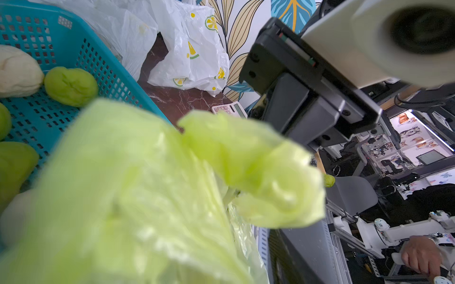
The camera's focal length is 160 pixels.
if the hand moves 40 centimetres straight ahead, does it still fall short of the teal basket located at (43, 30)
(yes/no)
no

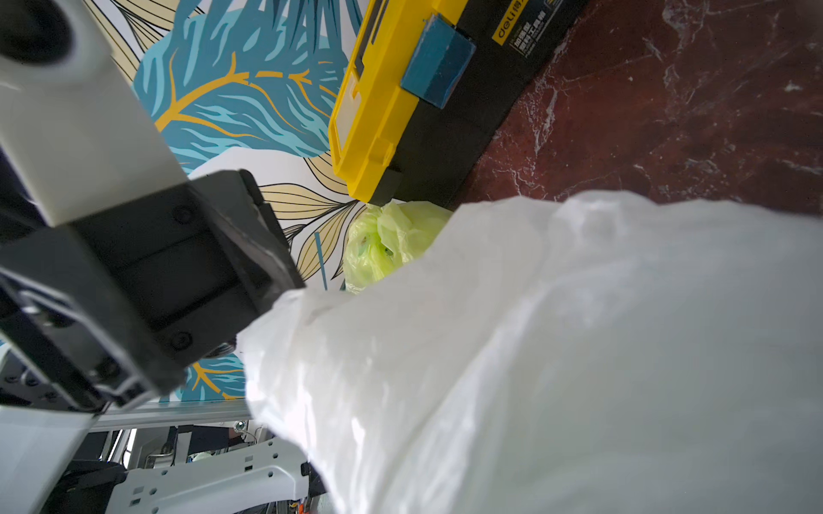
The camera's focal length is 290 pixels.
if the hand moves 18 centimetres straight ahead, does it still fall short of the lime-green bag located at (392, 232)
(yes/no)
yes

